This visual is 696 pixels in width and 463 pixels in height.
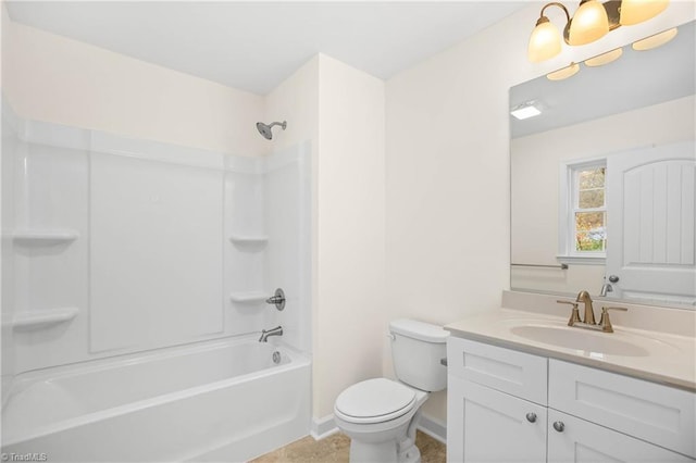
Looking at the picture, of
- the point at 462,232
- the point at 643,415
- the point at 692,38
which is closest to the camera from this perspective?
the point at 643,415

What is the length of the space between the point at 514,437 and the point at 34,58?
3076mm

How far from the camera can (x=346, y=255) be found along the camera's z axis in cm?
230

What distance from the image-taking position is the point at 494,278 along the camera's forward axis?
6.11 ft

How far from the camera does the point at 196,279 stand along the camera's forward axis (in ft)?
8.18

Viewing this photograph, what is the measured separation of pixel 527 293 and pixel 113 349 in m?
2.46

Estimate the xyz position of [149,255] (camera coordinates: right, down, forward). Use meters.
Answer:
(-1.34, 0.17, 2.31)

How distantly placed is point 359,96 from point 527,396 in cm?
202

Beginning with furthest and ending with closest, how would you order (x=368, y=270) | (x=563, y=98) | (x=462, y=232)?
(x=368, y=270), (x=462, y=232), (x=563, y=98)

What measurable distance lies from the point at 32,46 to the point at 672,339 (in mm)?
3406

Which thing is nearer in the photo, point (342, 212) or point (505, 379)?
point (505, 379)

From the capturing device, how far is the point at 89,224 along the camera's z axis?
2.11 metres

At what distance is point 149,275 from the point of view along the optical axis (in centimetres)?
231

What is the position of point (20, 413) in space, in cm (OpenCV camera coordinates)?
(-160, 89, 167)

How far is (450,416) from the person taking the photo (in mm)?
1504

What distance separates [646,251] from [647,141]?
451 millimetres

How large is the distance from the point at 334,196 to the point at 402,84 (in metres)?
0.95

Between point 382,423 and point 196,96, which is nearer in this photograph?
point 382,423

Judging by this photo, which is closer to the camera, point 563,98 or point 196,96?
point 563,98

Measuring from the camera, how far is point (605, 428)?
42.5 inches

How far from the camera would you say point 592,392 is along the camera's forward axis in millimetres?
1111

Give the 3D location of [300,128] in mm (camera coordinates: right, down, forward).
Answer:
(-327, -710, 2363)

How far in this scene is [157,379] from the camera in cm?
225
